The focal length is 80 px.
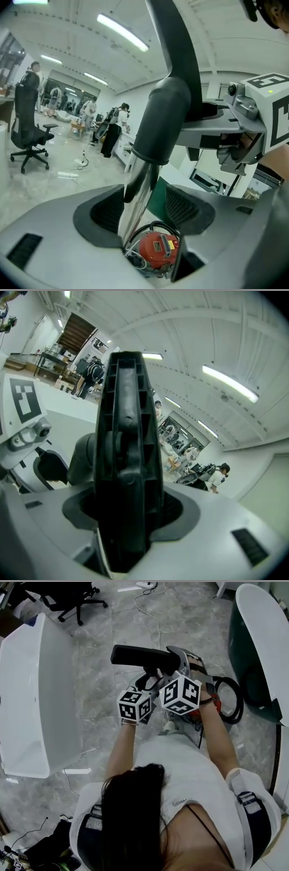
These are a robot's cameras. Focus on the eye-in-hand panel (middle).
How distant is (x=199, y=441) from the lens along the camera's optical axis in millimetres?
4449

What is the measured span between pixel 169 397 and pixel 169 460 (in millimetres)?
3613

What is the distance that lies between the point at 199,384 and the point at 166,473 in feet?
10.128

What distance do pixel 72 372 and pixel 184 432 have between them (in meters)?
6.077

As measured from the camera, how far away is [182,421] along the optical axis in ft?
16.316

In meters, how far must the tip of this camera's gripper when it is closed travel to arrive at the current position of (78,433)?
1.093

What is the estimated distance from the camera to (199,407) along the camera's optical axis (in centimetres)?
371.8

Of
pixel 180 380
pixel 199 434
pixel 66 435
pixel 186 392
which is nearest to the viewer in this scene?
pixel 66 435

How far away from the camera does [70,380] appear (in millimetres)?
2329

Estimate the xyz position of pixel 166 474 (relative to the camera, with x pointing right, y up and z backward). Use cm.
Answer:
(81.2, -135.6, -287.2)

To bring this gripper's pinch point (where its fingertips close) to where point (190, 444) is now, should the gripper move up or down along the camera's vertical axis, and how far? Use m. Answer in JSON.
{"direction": "down", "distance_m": 0.460}

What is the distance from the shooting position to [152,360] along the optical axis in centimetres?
291.1

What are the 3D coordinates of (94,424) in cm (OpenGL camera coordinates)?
(-61.8, 15.0, -95.9)

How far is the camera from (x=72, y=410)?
766 millimetres

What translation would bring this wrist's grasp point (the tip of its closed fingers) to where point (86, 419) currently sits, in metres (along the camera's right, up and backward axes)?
(-0.657, 0.242, -0.748)

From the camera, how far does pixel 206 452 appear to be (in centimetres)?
432.8

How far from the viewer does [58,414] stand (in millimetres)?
570

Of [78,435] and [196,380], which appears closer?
[78,435]

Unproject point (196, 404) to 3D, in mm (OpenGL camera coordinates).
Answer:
(2487, 1447, -3734)

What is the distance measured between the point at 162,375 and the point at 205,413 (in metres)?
2.646

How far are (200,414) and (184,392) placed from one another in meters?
1.474

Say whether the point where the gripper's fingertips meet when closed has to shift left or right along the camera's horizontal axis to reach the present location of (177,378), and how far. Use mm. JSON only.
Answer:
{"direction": "right", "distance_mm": 1331}

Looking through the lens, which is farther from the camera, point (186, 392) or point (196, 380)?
point (186, 392)

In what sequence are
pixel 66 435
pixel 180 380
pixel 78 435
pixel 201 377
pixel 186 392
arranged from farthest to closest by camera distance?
pixel 186 392
pixel 180 380
pixel 201 377
pixel 78 435
pixel 66 435

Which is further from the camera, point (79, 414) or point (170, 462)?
point (170, 462)

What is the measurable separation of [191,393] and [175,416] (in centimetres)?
199.5

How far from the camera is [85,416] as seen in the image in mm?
904
